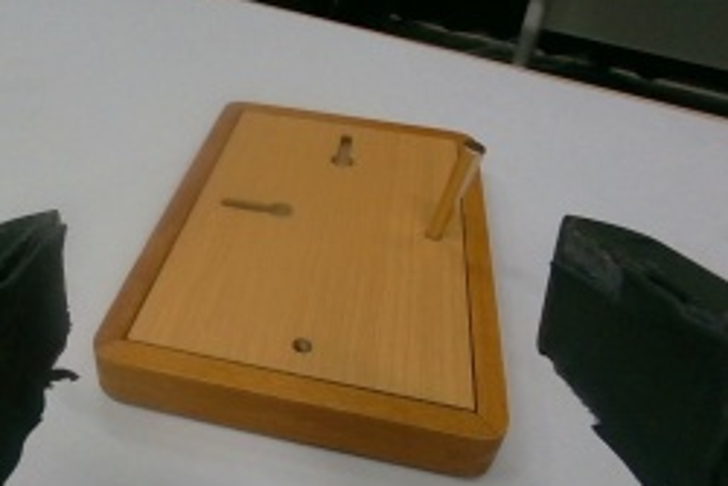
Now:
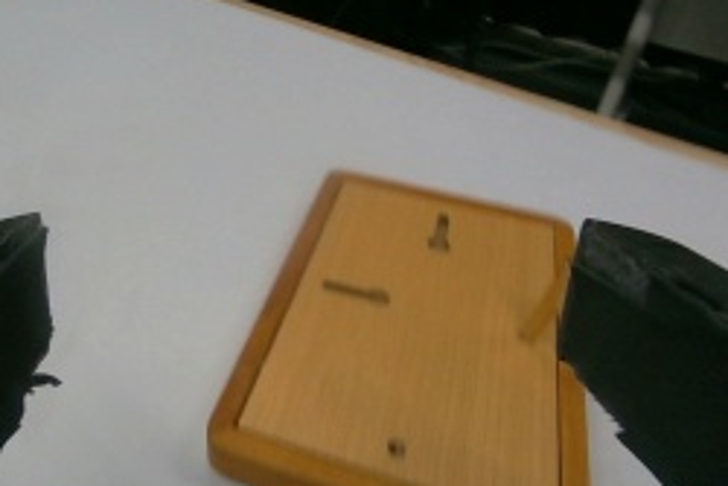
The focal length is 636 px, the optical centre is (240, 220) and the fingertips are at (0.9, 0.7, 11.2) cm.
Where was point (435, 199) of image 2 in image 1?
[337, 122]
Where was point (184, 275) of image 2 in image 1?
[75, 211]
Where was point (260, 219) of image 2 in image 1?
[158, 157]
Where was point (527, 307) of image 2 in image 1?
[431, 209]
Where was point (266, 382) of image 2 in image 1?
[159, 295]
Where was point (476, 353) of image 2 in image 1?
[382, 253]
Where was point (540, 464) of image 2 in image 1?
[451, 346]
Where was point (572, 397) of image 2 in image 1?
[482, 283]
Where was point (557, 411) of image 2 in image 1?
[467, 298]
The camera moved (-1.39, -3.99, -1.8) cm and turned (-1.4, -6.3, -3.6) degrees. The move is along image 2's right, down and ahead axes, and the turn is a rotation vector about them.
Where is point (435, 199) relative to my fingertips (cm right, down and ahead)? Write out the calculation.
Same point in image 1: (337, 122)
Lens distortion: small
Without the rotation = (337, 122) rotated by (1.4, 6.3, 3.6) degrees = (417, 112)
Shift in y = 112 - 199 = -87 px
Pixels from centre = 112 - 220 = -108 px
Depth = (focal length * move down - pixels from centre * move ahead) / shift = (636 * (-3.99) - (-108) * (-1.8)) / (-87) = (-2537.64 - 194.4) / (-87) = -2732.04 / (-87) = 31.4 cm
Right of the camera = (x - centre x) * depth / focal length = (435 - 240) * 31.4 / 636 = 9.6 cm
Down from the camera = (y - centre y) * depth / focal length = (199 - 220) * 31.4 / 636 = -1.0 cm
From the fingertips = (right, down, depth) - fingertips = (9.6, -1.0, 31.4) - (0.9, 0.7, 11.2) = (8.7, -1.7, 20.2) cm
Is that point where the fingertips would close? no
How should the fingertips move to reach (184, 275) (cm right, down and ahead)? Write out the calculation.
Same point in image 1: (75, 211)
Lens distortion: small
Without the rotation = (75, 211) rotated by (1.4, 6.3, 3.6) degrees = (149, 188)
Shift in y = 188 - 275 = -87 px
Pixels from centre = 188 - 220 = -32 px
Depth = (focal length * move down - pixels from centre * move ahead) / shift = (636 * (-3.99) - (-32) * (-1.8)) / (-87) = (-2537.64 - 57.6) / (-87) = -2595.24 / (-87) = 29.8 cm
Right of the camera = (x - centre x) * depth / focal length = (184 - 240) * 29.8 / 636 = -2.6 cm
Down from the camera = (y - centre y) * depth / focal length = (275 - 220) * 29.8 / 636 = 2.6 cm
From the fingertips = (right, down, depth) - fingertips = (-2.6, 2.6, 29.8) - (0.9, 0.7, 11.2) = (-3.5, 1.9, 18.6) cm
Is that point where the fingertips would close? no
